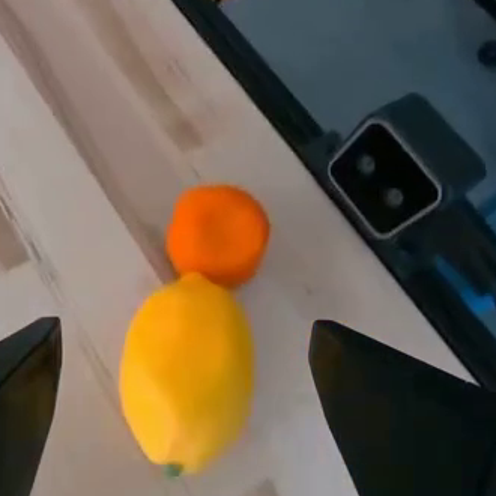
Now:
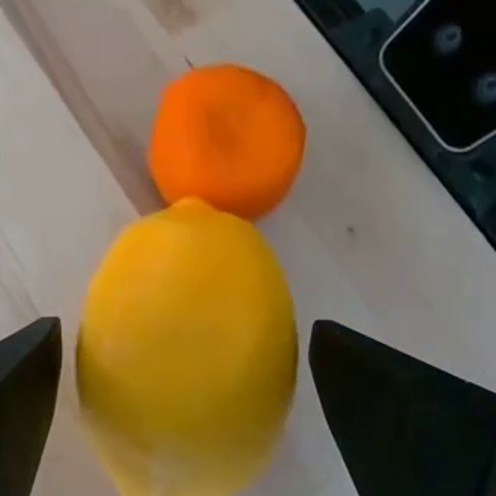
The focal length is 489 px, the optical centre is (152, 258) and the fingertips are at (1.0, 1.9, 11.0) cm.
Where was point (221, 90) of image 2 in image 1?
[213, 202]
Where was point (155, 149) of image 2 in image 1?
[171, 241]
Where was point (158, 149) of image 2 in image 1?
[173, 241]
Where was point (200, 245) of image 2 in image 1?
[197, 306]
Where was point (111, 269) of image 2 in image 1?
[145, 320]
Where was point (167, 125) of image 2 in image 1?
[179, 226]
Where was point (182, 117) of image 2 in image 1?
[188, 221]
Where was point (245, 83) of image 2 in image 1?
[230, 197]
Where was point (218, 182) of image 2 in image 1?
[211, 263]
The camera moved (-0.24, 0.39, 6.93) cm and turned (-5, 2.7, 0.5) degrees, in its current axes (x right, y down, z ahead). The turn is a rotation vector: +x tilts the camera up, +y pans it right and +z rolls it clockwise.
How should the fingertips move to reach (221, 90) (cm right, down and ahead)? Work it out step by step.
Same point in image 1: (213, 202)
Lens distortion: small
Without the rotation = (213, 202) rotated by (5, -2.7, -0.5) degrees = (190, 158)
Disparity in y = 158 - 90 = 68 px
Pixels from centre = 158 - 258 = -100 px
Depth = (focal length * move down - pixels from centre * move ahead) / disparity = (489 * 0.39 - (-100) * 6.93) / 68 = (190.71 - (-693)) / 68 = 883.71 / 68 = 13.0 cm
Right of the camera = (x - centre x) * depth / focal length = (221 - 152) * 13.0 / 489 = 1.8 cm
Down from the camera = (y - centre y) * depth / focal length = (90 - 258) * 13.0 / 489 = -4.5 cm
Offset = (right, down, depth) - fingertips = (1.8, -4.5, 13.0) - (1.0, 1.9, 11.0) = (0.8, -6.4, 2.0) cm
Is that point where the fingertips would close? no
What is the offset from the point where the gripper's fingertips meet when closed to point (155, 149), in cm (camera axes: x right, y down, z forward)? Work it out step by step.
Same point in image 1: (171, 241)
Lens distortion: small
Without the rotation = (171, 241) rotated by (5, -2.7, -0.5) degrees = (148, 198)
Disparity in y = 198 - 149 = 49 px
Pixels from centre = 198 - 258 = -60 px
Depth = (focal length * move down - pixels from centre * move ahead) / disparity = (489 * 0.39 - (-60) * 6.93) / 49 = (190.71 - (-415.8)) / 49 = 606.51 / 49 = 12.4 cm
Right of the camera = (x - centre x) * depth / focal length = (155 - 152) * 12.4 / 489 = 0.1 cm
Down from the camera = (y - centre y) * depth / focal length = (149 - 258) * 12.4 / 489 = -2.8 cm
Offset = (right, down, depth) - fingertips = (0.1, -2.8, 12.4) - (1.0, 1.9, 11.0) = (-0.9, -4.7, 1.4) cm
Is that point where the fingertips would close? no
